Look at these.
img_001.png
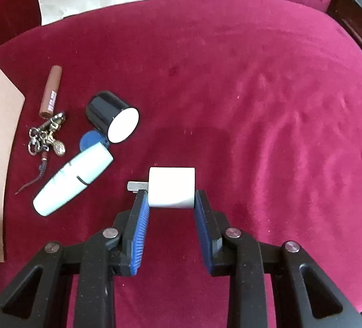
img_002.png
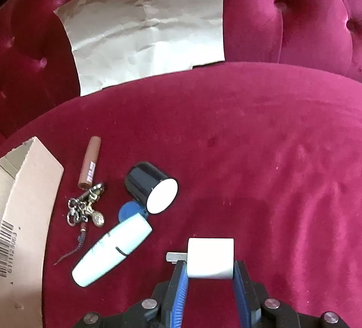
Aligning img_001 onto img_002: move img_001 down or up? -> down
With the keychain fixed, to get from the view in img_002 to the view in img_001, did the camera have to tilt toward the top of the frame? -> no
